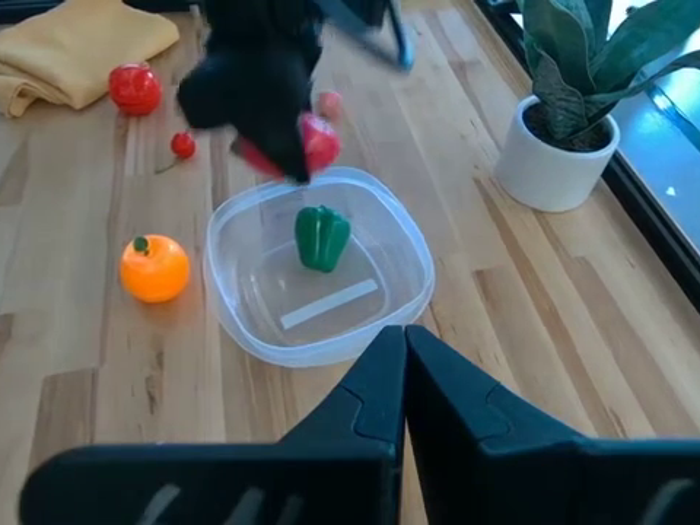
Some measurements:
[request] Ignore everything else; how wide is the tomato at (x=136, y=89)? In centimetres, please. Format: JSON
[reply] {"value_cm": 5.3}
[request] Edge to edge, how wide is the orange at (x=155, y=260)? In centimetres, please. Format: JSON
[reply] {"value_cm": 5.1}
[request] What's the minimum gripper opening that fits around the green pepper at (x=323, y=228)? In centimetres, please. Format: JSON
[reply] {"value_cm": 4.5}
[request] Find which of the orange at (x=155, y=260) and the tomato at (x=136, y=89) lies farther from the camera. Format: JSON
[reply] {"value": "tomato"}
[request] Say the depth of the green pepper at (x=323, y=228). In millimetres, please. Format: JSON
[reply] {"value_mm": 398}
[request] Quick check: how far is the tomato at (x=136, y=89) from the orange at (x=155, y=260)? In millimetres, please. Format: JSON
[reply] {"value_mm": 247}
